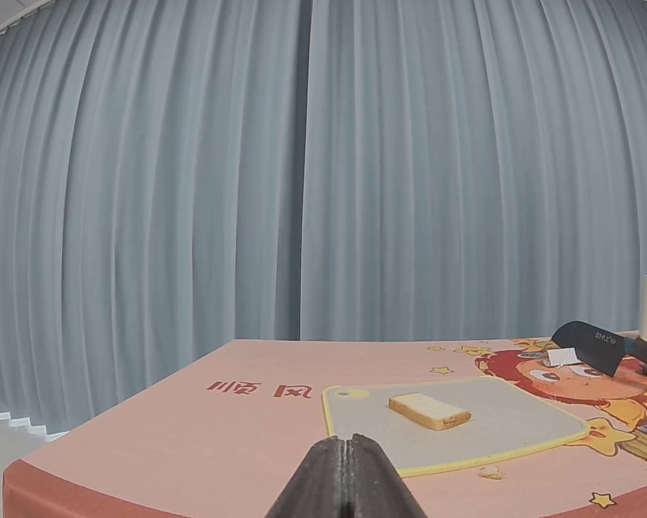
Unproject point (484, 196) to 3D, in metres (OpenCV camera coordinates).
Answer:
(0.652, -0.263, 1.198)

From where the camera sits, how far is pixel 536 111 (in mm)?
1187

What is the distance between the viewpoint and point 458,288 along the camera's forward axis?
1178 mm

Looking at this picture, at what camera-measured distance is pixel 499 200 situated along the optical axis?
46.84 inches

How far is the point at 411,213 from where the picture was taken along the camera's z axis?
3.937 feet

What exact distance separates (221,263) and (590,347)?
1.214m

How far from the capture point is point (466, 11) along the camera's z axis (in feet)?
4.153

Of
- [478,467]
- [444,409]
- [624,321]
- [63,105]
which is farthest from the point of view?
[63,105]

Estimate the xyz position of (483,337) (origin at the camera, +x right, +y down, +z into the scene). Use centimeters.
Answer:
(64.5, 31.2, 116.5)

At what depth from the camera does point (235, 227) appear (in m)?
1.237

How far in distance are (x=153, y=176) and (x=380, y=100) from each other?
103.1 cm

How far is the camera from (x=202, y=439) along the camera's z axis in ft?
0.858

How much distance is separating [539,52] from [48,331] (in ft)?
9.375

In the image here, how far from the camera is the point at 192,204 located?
1.268m

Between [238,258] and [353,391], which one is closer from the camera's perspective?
[353,391]

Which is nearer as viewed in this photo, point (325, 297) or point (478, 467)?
point (478, 467)

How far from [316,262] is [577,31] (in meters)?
1.869

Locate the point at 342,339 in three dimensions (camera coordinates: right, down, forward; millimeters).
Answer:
(75, 314, 1211)

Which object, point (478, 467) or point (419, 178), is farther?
point (419, 178)

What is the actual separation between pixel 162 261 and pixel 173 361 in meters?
0.440

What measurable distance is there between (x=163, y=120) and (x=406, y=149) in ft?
3.521

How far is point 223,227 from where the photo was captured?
1263 mm

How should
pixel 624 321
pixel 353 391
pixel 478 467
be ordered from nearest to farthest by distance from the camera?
1. pixel 478 467
2. pixel 353 391
3. pixel 624 321
